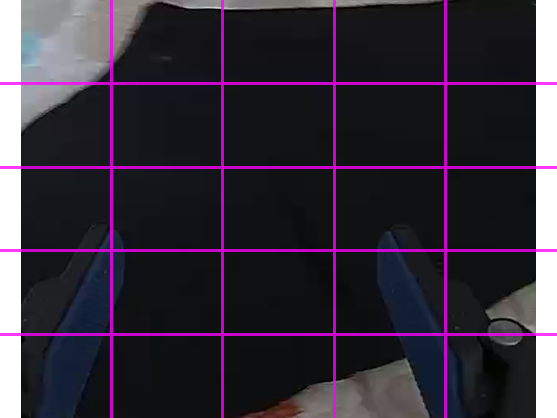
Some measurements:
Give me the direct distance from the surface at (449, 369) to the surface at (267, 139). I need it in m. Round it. 0.20
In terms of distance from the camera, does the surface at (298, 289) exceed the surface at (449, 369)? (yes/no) yes
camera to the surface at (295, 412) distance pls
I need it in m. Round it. 0.22
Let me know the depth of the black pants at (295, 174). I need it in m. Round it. 0.26
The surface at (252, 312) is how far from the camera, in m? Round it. 0.23
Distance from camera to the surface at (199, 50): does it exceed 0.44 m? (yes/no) no
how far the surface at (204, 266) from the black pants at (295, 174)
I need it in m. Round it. 0.07
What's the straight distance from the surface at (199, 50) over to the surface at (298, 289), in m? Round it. 0.15
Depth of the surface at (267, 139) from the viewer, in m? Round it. 0.27
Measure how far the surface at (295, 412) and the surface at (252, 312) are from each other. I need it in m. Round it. 0.05
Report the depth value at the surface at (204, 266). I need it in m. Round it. 0.24
